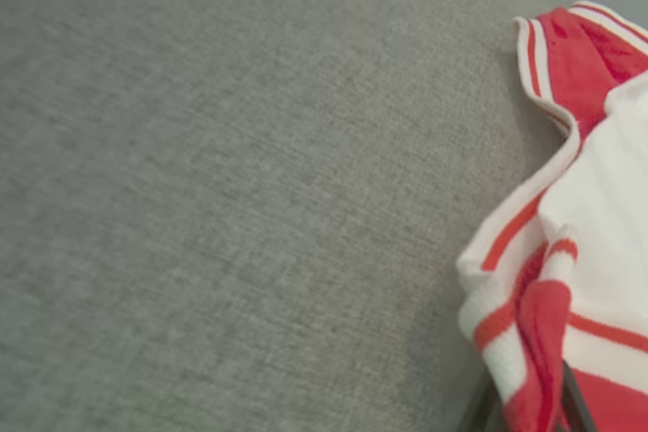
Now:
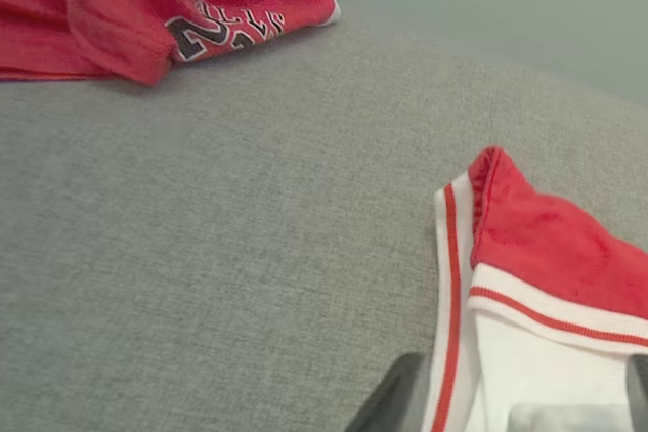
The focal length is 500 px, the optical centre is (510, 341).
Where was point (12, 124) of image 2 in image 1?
out of view
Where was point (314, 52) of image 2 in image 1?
out of view
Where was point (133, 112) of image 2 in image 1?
out of view
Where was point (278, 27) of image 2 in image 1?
out of view
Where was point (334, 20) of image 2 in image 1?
out of view
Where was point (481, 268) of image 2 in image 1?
moved
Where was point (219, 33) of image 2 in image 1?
out of view
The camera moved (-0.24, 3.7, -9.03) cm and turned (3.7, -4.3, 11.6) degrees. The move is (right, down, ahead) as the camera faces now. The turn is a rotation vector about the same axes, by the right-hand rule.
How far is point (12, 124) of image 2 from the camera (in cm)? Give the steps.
Match in image 1: out of view, so can't triangulate
Depth ≈ 17.5 cm
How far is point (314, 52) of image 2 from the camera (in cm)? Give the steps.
Match in image 1: out of view, so can't triangulate
Depth ≈ 26.5 cm
